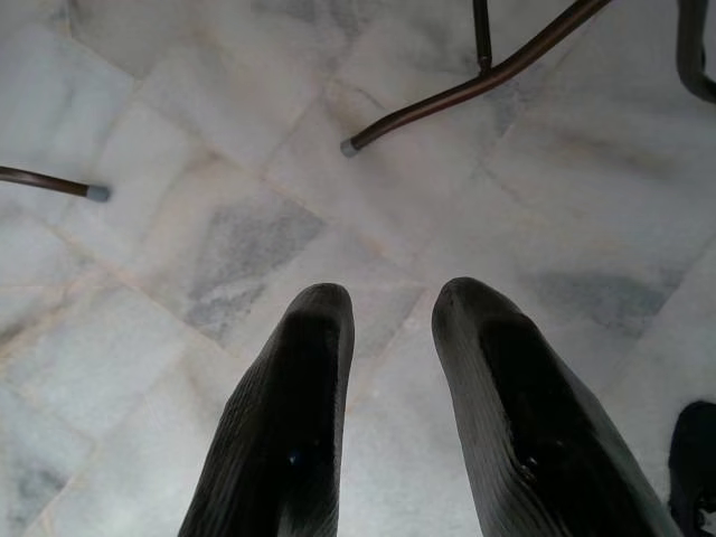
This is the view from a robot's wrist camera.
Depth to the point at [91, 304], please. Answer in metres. ~0.753m.
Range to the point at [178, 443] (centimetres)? ~70.0cm.
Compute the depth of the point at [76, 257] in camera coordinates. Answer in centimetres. ~77.3cm.
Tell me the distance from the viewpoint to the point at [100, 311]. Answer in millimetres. ~749mm.
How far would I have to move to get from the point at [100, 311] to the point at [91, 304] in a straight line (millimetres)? ~21mm.
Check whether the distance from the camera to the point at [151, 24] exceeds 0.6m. Yes.
